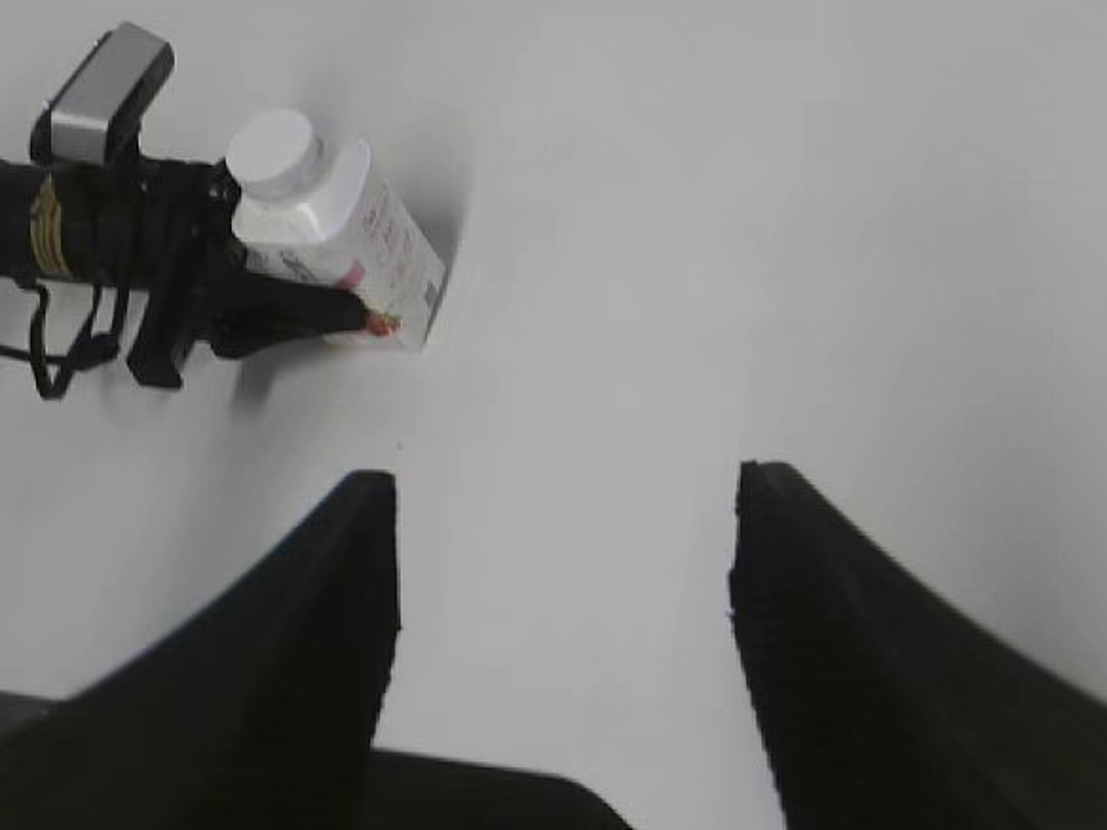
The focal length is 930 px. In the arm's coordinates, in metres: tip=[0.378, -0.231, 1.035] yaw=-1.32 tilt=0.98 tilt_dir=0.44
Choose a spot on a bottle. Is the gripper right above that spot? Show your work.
Bottle: at (319, 221)
Where the gripper would land: (760, 758)
Error right in the image ≈ -0.152 m
Error up in the image ≈ 0.206 m
Image right, in the arm's axes = (cos(yaw), sin(yaw)) = (cos(-1.32), sin(-1.32)) = (0.248, -0.969)
Image up, in the arm's axes = (-sin(yaw), cos(yaw)) = (0.969, 0.248)
Move = error right · image right + error up · image up = -0.152 · (0.248, -0.969) + 0.206 · (0.969, 0.248) = (0.162, 0.198) m
Target = tip + move = (0.378, -0.231) + (0.162, 0.198) = (0.540, -0.033) m
Length of the move = √(0.162² + 0.198²) = 0.256 m
Lined up (within 0.02 m)? 0.256 ≥ 0.02, so no
